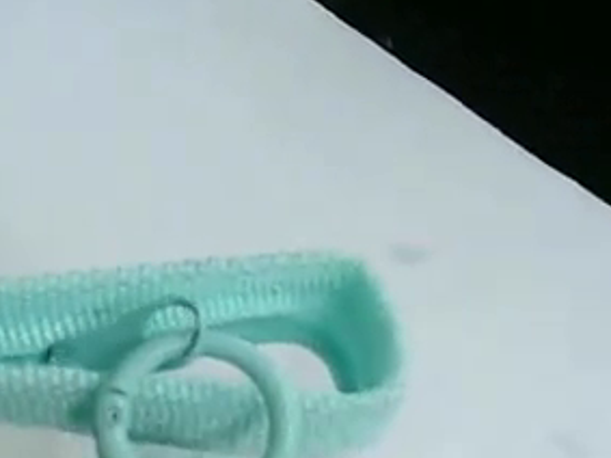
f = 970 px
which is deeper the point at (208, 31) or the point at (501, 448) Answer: point at (208, 31)
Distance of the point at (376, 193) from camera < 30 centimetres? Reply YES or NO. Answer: NO
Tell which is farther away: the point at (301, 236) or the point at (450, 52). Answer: point at (450, 52)
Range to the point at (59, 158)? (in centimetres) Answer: 39
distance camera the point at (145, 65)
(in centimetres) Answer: 43
